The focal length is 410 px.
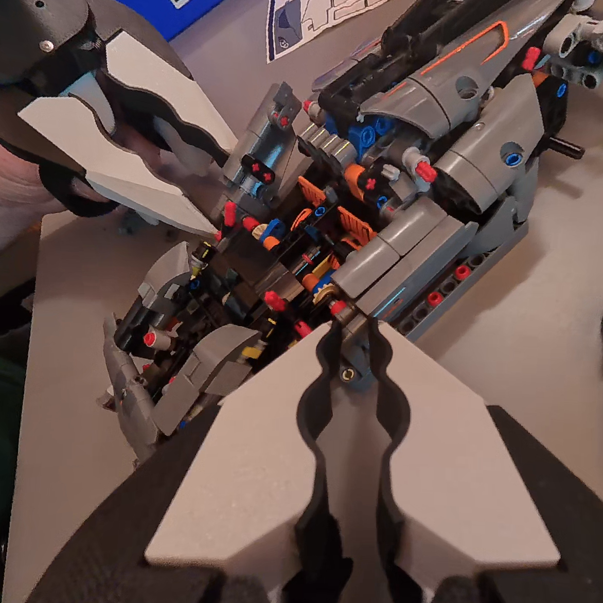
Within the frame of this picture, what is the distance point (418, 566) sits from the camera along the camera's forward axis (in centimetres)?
6.3

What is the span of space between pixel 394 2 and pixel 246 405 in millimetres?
317

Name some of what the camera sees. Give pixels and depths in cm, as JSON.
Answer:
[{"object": "lego model", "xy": [394, 191], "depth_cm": 15.9}]

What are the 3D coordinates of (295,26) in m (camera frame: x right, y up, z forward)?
(0.001, 0.201, 0.352)

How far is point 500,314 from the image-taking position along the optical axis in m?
0.161

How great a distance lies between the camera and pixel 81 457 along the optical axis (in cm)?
24.1

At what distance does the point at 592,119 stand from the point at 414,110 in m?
0.099

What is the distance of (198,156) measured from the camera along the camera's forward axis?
0.894 feet

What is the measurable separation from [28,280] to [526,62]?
519 mm

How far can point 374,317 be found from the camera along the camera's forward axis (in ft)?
0.485

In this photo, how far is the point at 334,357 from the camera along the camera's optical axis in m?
0.121

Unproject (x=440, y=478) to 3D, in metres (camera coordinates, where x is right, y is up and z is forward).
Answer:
(0.026, -0.033, 0.070)

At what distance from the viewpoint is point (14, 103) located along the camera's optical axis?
23.1 centimetres

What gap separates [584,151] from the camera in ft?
0.530
